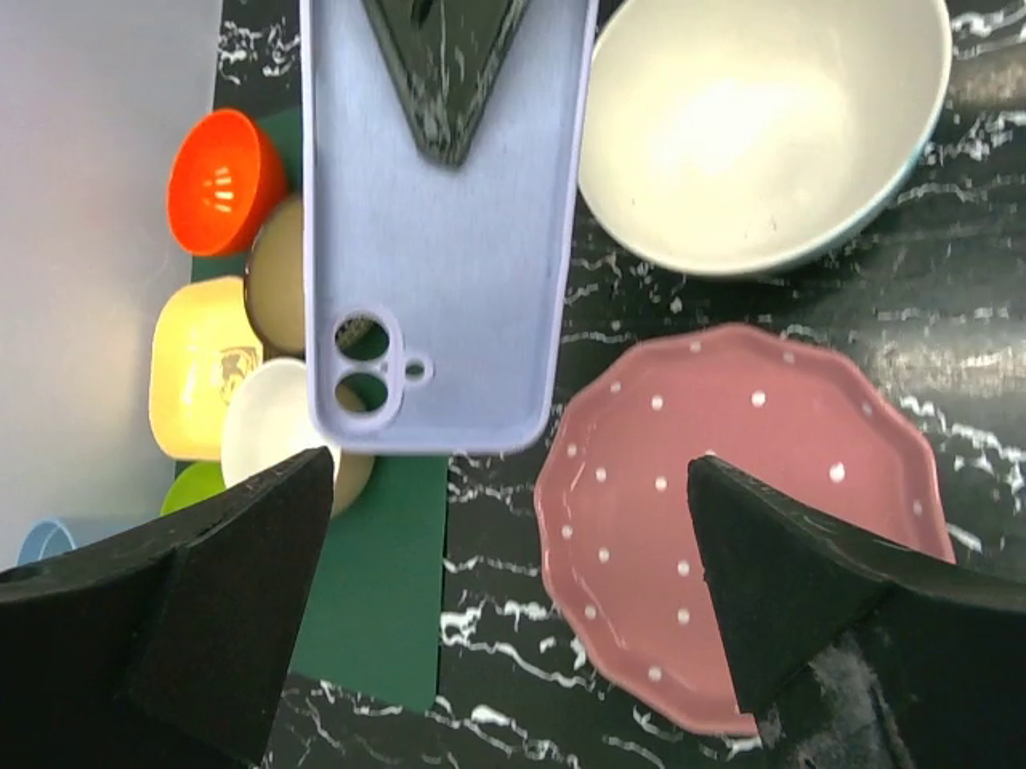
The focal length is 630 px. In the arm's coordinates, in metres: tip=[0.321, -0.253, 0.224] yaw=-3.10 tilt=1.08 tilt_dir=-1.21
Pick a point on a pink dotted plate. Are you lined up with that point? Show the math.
Pink dotted plate: pixel (786, 409)
Going straight down, the gripper lands at: (713, 474)
Gap right in the image ≈ 0.038 m
Gap up in the image ≈ 0.032 m
Image right, in the arm's axes = (cos(yaw), sin(yaw)) = (cos(-3.10), sin(-3.10)) = (-0.999, -0.042)
Image up, in the arm's axes = (-sin(yaw), cos(yaw)) = (0.042, -0.999)
Move = gap right × image right + gap up × image up = 0.038 × (-0.999, -0.042) + 0.032 × (0.042, -0.999) = (-0.037, -0.034) m
Target = tip + move = (0.321, -0.253) + (-0.037, -0.034) = (0.284, -0.287) m
Length of the move = √((-0.037)² + (-0.034)²) = 0.050 m
Lined up (within 0.02 m)? 0.050 ≥ 0.02, so no
